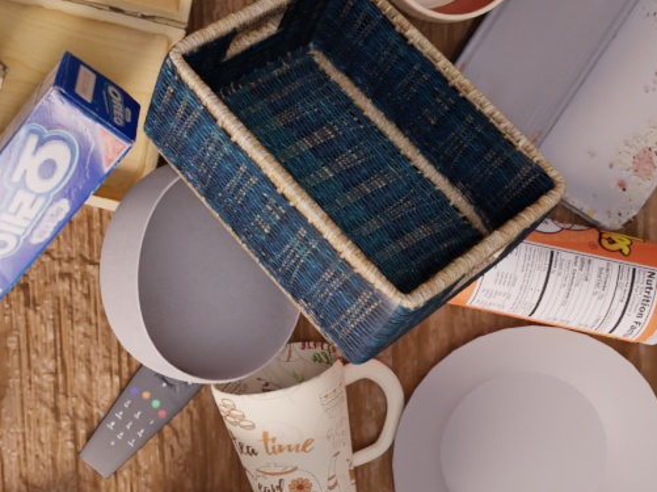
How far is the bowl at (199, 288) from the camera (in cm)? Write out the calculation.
Opposite edges: (114, 210), (257, 371)
Real span: about 12.8 cm
Span in the image = sqrt((257 - 114)^2 + (371 - 210)^2) = 215 px
Focal length: about 1200 px
Depth = focal length * real span / span in the image = 1200 * 12.8 / 215 = 71.4 cm
